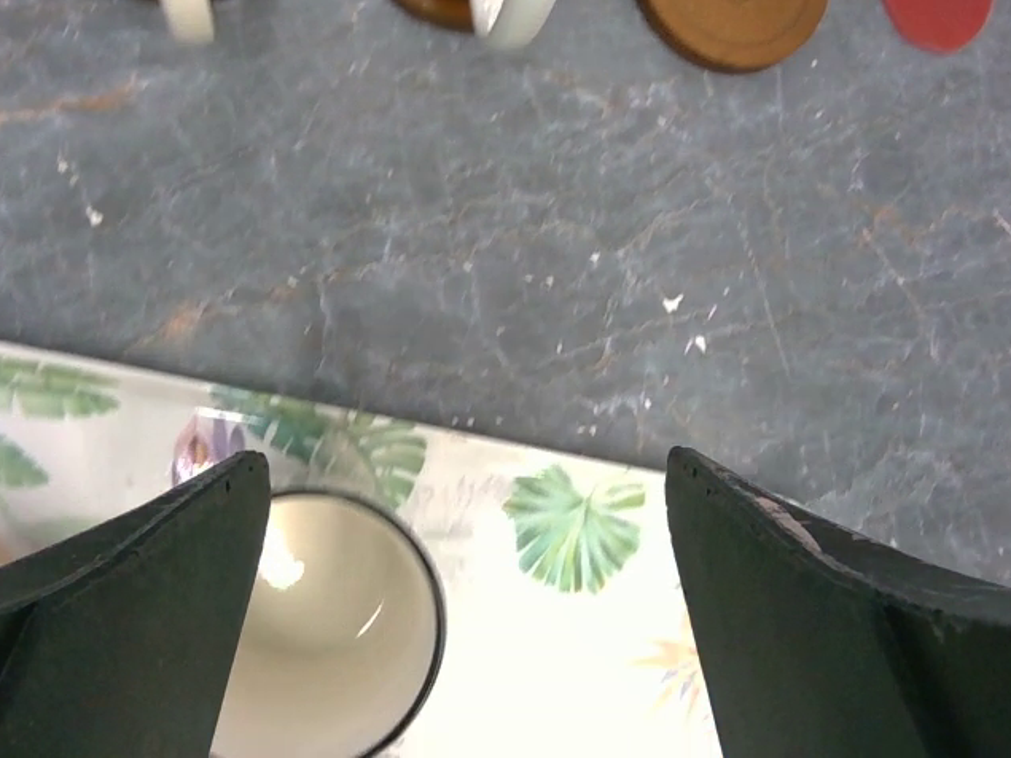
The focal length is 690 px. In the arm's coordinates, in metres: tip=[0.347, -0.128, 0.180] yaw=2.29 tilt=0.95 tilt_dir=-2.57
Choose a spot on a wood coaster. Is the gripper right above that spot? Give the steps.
Wood coaster: pixel (736, 32)
Spot straight below the gripper: (394, 438)
Offset right in the picture ≈ 0.171 m
Offset up in the picture ≈ 0.201 m
Picture right, in the arm's axes = (cos(yaw), sin(yaw)) = (cos(2.29), sin(2.29)) = (-0.659, 0.752)
Picture up, in the arm's axes = (-sin(yaw), cos(yaw)) = (-0.752, -0.659)
Move = offset right × picture right + offset up × picture up = 0.171 × (-0.659, 0.752) + 0.201 × (-0.752, -0.659) = (-0.264, -0.004) m
Goal = tip + move = (0.347, -0.128) + (-0.264, -0.004) = (0.083, -0.132) m
Distance to move = √((-0.264)² + (-0.004)²) = 0.264 m
Lined up (within 0.02 m)? 0.264 ≥ 0.02, so no
